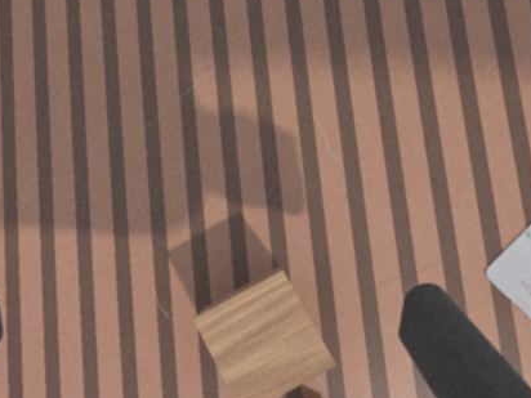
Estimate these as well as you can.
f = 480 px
[request] How far is the fingertip position from the block, in centimeters? No need to be exact.
[reply] 4
[request] For this image, determine the depth of pixel (107, 313). Answer in centimeters. No need to be exact.
[reply] 18
[request] How far left or right of the fingertips is pixel (107, 313), in centimeters? No need to be exact.
[reply] left 4
[request] Is the gripper more to the left than pixel (135, 380) is? Write 1 for yes and 0 for no.
[reply] 0
